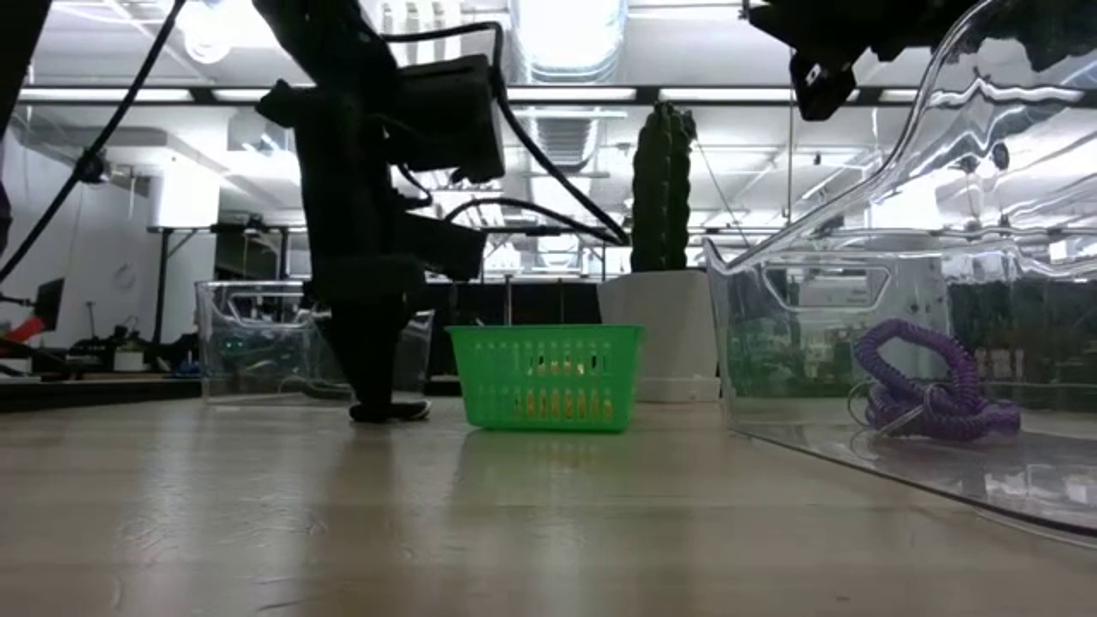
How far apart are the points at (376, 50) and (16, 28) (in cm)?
28.1
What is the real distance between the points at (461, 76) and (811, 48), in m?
0.24
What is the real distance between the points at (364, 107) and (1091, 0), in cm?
48.3
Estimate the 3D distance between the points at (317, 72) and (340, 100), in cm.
4.4
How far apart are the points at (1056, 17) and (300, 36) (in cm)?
48.7
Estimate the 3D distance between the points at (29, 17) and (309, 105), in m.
0.25
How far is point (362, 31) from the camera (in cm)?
33.2
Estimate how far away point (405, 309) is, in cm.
33.0
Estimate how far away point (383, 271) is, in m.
0.28
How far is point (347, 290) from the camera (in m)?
0.28
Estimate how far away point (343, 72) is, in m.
0.37
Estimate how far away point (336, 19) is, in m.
0.33
